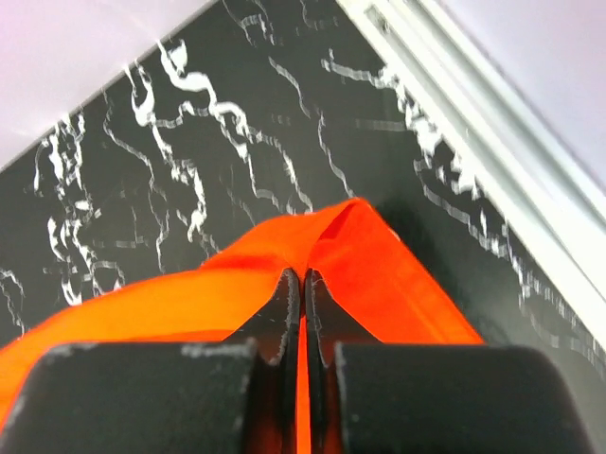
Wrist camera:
The actual distance between the spot at pixel x=20, y=182 and the spot at pixel x=359, y=143 is close to 28.2 cm.
The range from the camera to the spot at pixel x=440, y=186 is 21.9 cm.
From the lens, the spot at pixel x=10, y=198 is about 30.6 cm away.
